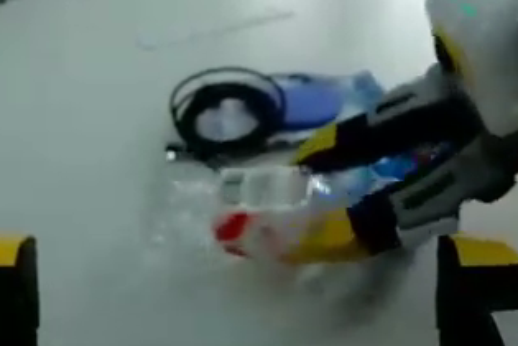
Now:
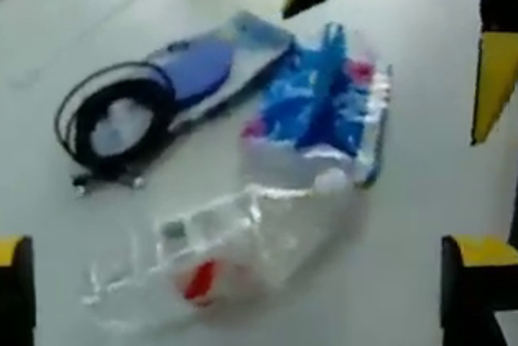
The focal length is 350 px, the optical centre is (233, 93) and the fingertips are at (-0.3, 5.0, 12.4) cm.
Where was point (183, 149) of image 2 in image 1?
[272, 161]
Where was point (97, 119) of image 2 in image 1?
[208, 106]
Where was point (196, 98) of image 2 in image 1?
[301, 125]
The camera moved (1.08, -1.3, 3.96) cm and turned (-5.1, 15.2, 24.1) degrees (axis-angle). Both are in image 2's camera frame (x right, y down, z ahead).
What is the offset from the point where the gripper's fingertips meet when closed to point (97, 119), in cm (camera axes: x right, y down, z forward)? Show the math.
Match in image 1: (208, 106)
Lens distortion: too large to triangulate
Depth by eye ≈ 32.1 cm
Right of the camera ≈ -13.2 cm
Down from the camera ≈ 2.6 cm
From the fingertips = (right, down, depth) - fingertips = (-13.2, 2.6, 32.1) - (-0.3, 5.0, 12.4) = (-12.9, -2.4, 19.7) cm
Would closing now pinch that exact spot? no
